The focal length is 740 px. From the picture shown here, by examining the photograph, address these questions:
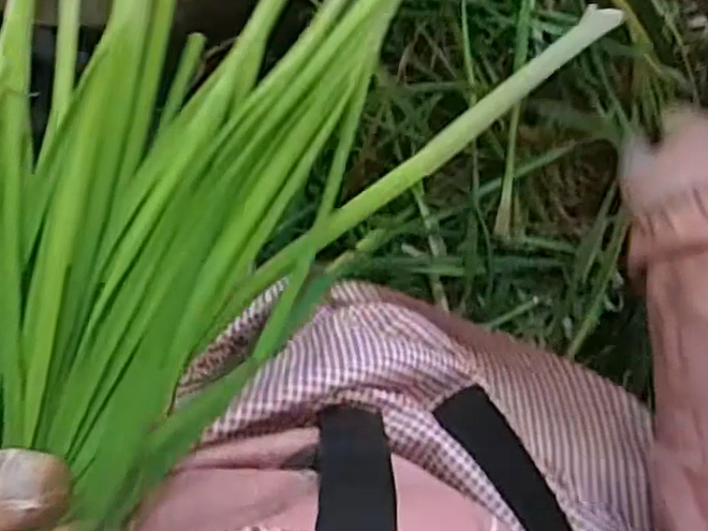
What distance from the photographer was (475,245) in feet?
1.902

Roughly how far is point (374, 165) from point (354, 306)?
204mm

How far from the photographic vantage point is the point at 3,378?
0.823 feet

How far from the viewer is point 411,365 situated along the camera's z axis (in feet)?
1.379

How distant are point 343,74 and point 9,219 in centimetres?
12.3

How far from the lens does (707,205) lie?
0.423m

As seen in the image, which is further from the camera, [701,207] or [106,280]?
[701,207]

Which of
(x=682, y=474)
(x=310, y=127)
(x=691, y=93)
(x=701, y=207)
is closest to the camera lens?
(x=310, y=127)

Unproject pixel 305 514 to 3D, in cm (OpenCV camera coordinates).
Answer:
(-2.0, 9.6, 29.6)

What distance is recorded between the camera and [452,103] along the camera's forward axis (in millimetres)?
599

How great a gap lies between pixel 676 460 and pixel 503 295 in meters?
0.296

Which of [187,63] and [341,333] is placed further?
[341,333]

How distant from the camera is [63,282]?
9.42 inches

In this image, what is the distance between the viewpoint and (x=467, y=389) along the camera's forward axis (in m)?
0.453

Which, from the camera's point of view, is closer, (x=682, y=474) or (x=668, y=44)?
(x=682, y=474)

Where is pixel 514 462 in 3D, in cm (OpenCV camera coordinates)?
(8.8, 10.9, 43.2)

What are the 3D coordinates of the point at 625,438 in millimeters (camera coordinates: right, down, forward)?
(151, 95, 435)

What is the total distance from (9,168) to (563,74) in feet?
1.589

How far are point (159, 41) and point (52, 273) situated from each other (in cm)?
8.4

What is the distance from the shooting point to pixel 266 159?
0.236 meters

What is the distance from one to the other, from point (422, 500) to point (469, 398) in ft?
0.391

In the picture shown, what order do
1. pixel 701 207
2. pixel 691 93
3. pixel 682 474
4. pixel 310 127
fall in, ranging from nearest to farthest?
pixel 310 127
pixel 682 474
pixel 701 207
pixel 691 93

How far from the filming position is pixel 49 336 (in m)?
0.243
